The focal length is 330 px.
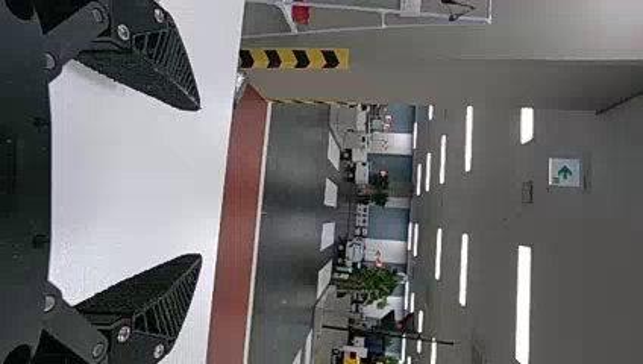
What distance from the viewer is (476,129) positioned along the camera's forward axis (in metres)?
5.771

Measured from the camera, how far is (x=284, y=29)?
2089mm

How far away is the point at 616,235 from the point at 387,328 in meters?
4.647

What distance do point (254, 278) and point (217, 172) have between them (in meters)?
2.752

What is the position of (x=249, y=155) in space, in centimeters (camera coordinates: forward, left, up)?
(278.1, 65.0, 21.2)

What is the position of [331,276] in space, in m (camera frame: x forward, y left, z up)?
(8.571, -0.126, -2.504)

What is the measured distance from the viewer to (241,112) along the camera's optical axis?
8.341ft

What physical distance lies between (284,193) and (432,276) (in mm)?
6419

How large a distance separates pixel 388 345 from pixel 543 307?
9872 mm

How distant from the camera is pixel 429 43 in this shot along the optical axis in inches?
77.14

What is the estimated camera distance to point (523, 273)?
354.2cm

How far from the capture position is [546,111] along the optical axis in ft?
10.950

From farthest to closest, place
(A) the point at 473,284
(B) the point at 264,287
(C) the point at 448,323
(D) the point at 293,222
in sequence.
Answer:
(C) the point at 448,323 → (A) the point at 473,284 → (D) the point at 293,222 → (B) the point at 264,287

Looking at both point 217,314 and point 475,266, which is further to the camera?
point 475,266

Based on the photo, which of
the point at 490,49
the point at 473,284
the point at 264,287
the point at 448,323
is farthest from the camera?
the point at 448,323

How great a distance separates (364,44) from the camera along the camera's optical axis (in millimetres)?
2022

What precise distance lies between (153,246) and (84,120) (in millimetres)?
149

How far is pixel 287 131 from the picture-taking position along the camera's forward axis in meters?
3.824

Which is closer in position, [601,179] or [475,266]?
[601,179]

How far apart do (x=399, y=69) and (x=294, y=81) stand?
766mm

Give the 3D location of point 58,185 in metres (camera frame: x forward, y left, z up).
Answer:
(0.242, 0.199, -0.004)

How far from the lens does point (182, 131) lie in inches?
15.25

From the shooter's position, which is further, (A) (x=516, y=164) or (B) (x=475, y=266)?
(B) (x=475, y=266)
